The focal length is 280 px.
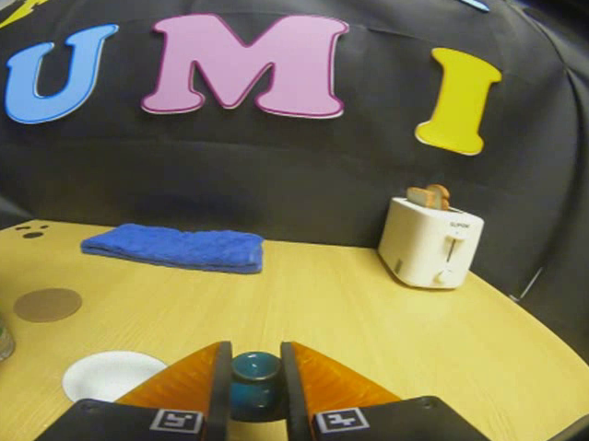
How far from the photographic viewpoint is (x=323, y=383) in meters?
0.09

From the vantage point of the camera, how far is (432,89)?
1.479 ft

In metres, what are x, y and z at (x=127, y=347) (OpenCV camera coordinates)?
(-0.163, 0.140, 0.211)

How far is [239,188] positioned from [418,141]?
1.288 feet

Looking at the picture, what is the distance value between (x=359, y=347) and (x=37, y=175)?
82.4 centimetres

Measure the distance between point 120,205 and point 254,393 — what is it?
590mm

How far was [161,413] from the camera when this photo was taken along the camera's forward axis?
0.180 ft

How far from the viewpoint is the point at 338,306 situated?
14.13 inches

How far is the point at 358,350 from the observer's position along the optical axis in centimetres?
26.5

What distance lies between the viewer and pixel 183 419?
54mm

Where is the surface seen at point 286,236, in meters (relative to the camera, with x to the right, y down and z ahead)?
(-0.017, 0.038, 0.597)

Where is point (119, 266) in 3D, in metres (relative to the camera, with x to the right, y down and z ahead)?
(-0.286, 0.079, 0.387)

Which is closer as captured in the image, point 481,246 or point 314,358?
point 314,358

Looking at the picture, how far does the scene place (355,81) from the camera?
452 millimetres

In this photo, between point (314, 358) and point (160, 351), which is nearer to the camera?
point (314, 358)

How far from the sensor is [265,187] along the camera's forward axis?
546 millimetres

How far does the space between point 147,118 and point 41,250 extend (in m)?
0.38

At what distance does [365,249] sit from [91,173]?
25.82 inches

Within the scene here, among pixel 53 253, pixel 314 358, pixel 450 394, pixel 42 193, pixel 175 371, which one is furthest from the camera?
pixel 42 193

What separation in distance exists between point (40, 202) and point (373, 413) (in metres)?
0.84

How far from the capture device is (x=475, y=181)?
21.73 inches

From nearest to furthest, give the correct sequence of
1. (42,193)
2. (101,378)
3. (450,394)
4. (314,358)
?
(314,358)
(101,378)
(450,394)
(42,193)

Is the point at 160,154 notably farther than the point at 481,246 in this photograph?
No
